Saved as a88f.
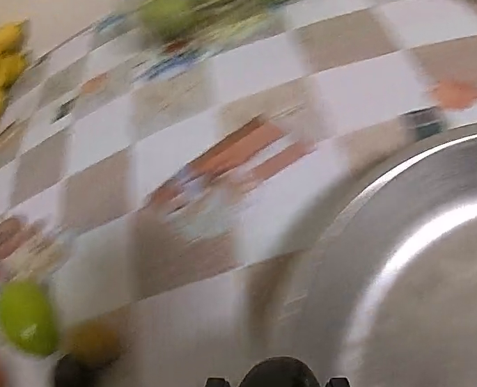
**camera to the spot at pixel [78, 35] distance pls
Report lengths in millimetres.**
The spot at pixel [78, 35] appears at a camera distance of 471 millimeters.

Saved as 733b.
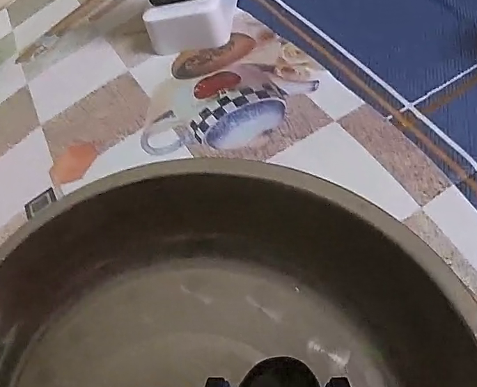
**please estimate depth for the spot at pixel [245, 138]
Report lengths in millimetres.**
From where the picture was taken, the spot at pixel [245, 138] is about 207 millimeters away.

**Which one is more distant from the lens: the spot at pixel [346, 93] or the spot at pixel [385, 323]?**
Of the spot at pixel [346, 93] and the spot at pixel [385, 323], the more remote from the camera is the spot at pixel [346, 93].

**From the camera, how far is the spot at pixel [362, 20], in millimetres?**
The spot at pixel [362, 20] sits 245 millimeters from the camera.

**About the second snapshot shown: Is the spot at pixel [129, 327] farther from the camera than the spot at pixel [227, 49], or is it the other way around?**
Looking at the spot at pixel [129, 327] and the spot at pixel [227, 49], the one further back is the spot at pixel [227, 49].

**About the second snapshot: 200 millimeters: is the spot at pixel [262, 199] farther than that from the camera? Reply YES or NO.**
NO.

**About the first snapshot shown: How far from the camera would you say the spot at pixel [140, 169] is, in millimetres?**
Seen from the camera, the spot at pixel [140, 169] lies at a depth of 284 millimeters.

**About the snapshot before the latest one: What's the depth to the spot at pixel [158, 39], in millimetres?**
The depth of the spot at pixel [158, 39] is 375 millimeters.

